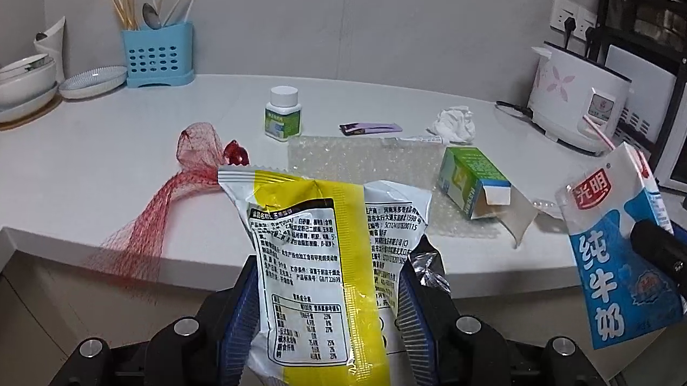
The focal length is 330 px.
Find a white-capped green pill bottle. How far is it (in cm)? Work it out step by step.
Position in the image: (281, 109)
Opposite edges: (281, 141), (284, 85)
Apparent size = sqrt((284 - 281)**2 + (141 - 85)**2) = 56 px
Real size ~ 7.5 cm
Distance from the camera = focal length * real size / apparent size = 330 * 7.5 / 56 = 44.2 cm
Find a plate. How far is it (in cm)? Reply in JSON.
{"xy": [104, 82], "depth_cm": 56.6}
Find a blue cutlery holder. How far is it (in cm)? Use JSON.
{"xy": [158, 58], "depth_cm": 60.5}
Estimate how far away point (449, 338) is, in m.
0.07
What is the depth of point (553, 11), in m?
0.60
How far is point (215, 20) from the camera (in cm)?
64.0
